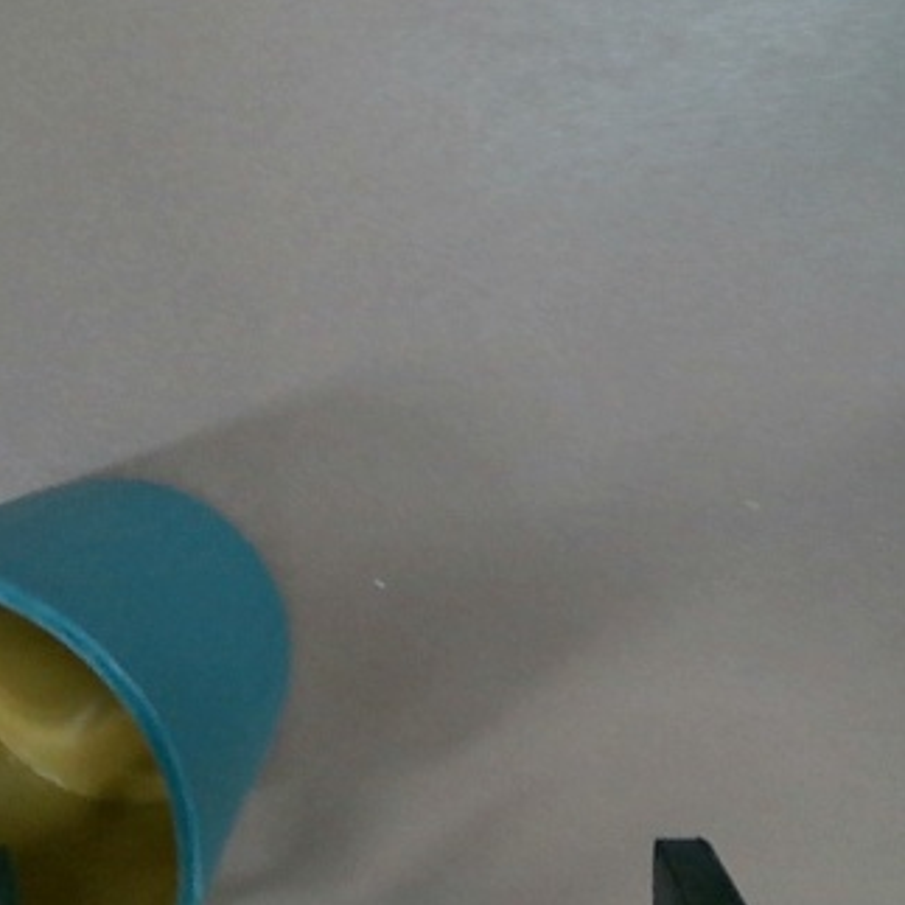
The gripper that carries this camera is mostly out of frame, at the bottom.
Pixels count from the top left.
Query: State the distance between the gripper fingertips and the cup at (49, 673). (Unit: mm) Leave out the unit.
Result: 89
